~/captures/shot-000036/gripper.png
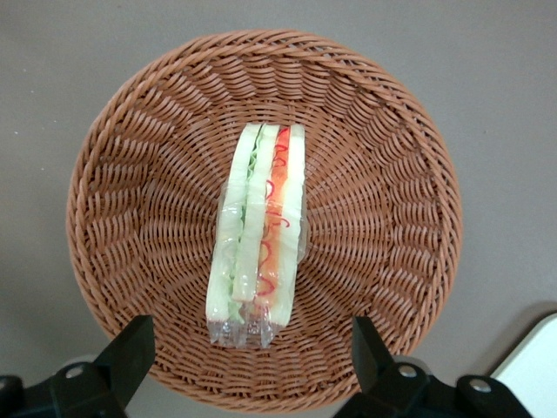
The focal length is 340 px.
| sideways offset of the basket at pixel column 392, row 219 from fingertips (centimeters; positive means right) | 10.8 |
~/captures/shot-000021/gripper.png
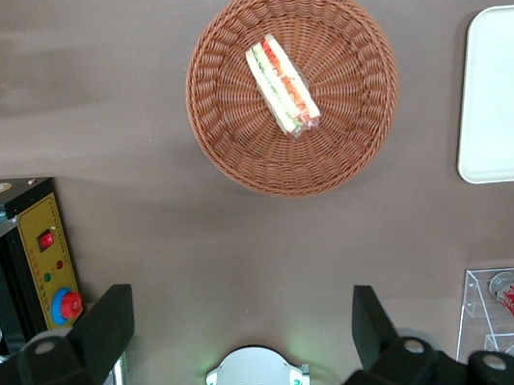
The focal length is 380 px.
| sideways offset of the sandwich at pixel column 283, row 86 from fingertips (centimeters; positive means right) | 2.6 |
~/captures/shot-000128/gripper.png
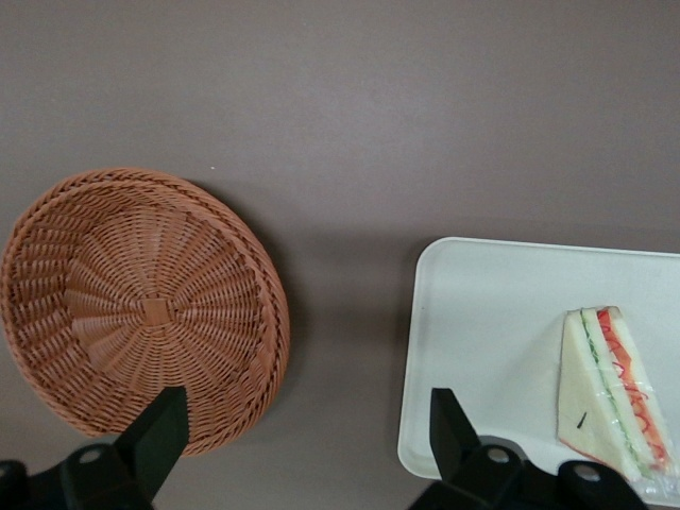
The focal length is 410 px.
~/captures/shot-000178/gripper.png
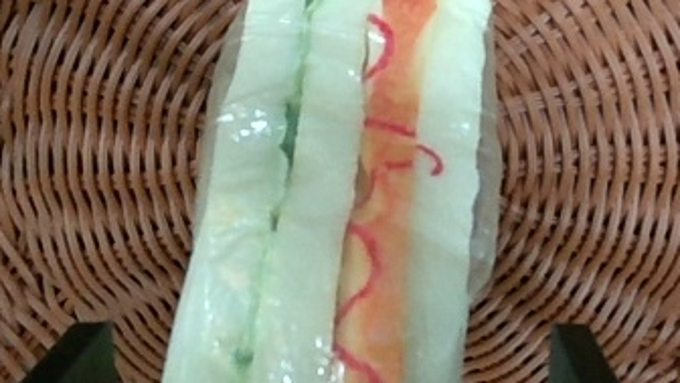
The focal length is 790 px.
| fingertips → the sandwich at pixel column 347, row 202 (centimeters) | 4.5 |
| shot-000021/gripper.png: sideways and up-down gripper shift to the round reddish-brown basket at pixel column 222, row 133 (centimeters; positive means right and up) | [-6.3, 4.1] |
